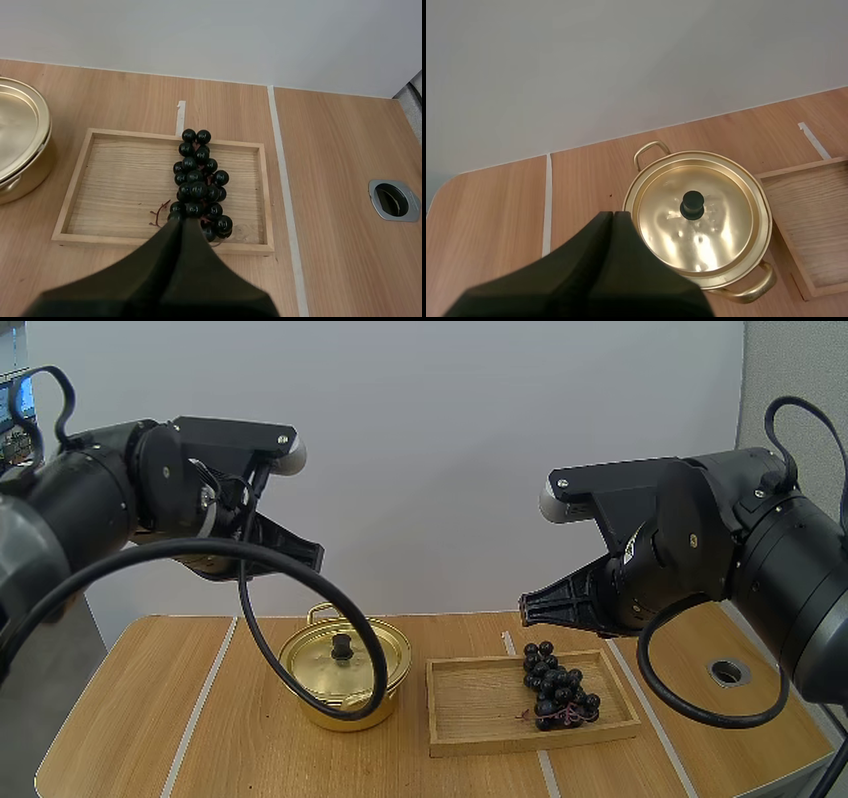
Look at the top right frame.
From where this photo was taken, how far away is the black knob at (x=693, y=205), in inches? 11.0in, roughly.
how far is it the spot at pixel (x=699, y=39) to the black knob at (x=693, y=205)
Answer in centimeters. About 22.6cm apart.
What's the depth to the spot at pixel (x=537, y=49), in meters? 0.323m, roughly.
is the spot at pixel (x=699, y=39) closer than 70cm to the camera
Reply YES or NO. YES.
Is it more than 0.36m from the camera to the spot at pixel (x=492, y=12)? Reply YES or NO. NO.
